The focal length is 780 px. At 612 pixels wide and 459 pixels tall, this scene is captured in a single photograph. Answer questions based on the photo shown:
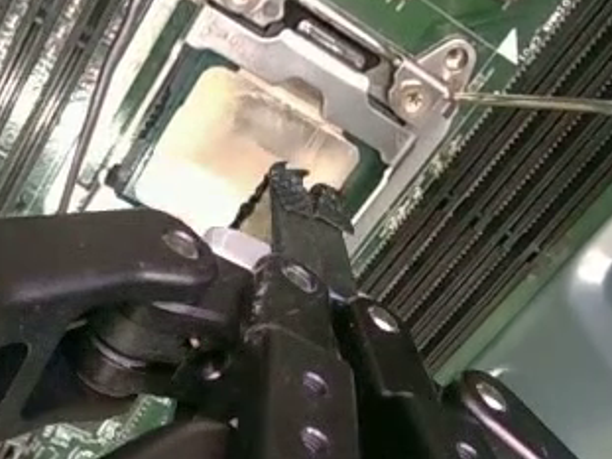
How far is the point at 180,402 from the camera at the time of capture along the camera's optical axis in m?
0.112

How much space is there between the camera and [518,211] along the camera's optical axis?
20.4cm

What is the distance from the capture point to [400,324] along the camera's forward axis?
0.132 m

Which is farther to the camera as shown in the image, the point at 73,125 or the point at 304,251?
the point at 73,125

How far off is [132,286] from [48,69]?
0.305 feet

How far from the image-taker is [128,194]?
0.187 metres

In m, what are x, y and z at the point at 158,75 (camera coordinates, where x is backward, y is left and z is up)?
(-0.178, 0.034, 0.035)

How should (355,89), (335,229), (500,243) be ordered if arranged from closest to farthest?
(335,229)
(355,89)
(500,243)

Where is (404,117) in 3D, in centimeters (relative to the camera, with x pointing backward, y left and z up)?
(-18.6, -2.2, 2.6)

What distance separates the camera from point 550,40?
18.7 cm

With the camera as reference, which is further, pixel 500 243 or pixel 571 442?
pixel 500 243

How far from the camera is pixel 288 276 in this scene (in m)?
0.124

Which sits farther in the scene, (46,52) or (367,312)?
(46,52)

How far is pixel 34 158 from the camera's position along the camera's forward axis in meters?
0.183

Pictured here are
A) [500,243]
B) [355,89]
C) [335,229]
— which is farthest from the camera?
[500,243]

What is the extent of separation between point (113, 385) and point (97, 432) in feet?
0.443

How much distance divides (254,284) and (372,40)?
78 millimetres

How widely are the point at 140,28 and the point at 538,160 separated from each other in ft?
0.332

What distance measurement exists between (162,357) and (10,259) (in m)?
0.029

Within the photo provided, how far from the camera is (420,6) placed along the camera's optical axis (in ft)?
0.588

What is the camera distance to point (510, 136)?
197mm

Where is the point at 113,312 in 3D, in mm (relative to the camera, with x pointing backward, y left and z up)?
(-103, 26, -11)

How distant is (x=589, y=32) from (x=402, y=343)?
0.101 meters
